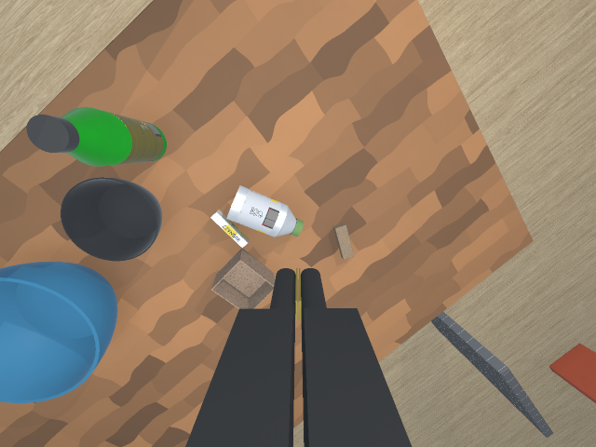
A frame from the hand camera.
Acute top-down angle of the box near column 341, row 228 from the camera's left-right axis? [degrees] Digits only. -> 73
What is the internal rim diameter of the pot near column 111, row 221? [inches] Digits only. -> 4.7
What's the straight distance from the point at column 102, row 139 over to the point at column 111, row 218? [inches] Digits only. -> 8.1
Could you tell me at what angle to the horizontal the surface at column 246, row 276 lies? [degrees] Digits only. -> 0
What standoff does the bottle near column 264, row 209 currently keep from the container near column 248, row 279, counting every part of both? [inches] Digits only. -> 2.0
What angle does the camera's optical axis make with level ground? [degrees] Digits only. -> 71
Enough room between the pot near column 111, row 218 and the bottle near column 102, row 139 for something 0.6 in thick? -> yes
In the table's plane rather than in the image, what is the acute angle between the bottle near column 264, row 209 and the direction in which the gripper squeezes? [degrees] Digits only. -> 25
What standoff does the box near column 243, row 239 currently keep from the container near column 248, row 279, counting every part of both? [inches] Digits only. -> 0.3
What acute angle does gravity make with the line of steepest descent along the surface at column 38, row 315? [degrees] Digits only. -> 90
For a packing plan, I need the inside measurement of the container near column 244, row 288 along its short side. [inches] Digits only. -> 2.7
